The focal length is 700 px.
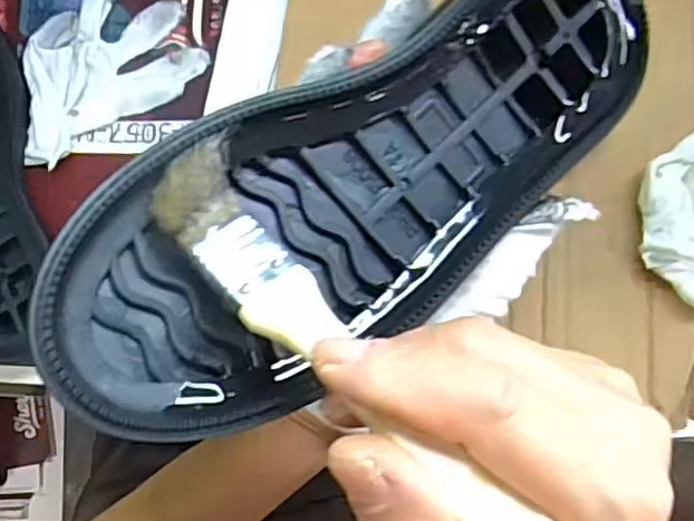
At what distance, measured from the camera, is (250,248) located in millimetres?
196

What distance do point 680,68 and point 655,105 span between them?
0.029 meters

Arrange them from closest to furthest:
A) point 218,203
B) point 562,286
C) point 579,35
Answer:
point 218,203 → point 579,35 → point 562,286

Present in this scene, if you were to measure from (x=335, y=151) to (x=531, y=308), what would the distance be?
22.2cm

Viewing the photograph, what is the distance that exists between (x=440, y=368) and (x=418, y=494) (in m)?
0.029

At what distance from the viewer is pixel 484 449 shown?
15.9 centimetres

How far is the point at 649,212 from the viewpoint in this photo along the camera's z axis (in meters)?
0.409

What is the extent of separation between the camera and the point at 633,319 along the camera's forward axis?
41.9cm

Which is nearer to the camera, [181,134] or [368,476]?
[368,476]

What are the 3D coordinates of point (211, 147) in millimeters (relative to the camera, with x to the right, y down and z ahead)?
(-41, -33, 211)

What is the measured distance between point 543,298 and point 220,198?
266 millimetres

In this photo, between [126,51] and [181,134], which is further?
[126,51]

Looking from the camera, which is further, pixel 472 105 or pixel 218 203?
pixel 472 105

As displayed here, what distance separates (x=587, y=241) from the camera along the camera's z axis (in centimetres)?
42.7

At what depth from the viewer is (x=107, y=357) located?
19.6 centimetres

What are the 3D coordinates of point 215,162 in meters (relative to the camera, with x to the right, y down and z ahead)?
(-0.040, -0.029, 0.213)

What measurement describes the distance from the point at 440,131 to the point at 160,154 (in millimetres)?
99

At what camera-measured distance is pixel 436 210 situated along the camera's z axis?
0.250 metres

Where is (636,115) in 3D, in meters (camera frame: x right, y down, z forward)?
(0.170, -0.085, 0.450)

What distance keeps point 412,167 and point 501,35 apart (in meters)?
0.059

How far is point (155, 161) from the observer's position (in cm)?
20.3

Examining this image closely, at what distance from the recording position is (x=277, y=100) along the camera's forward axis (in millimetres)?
221

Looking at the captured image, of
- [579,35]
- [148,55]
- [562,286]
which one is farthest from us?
[148,55]
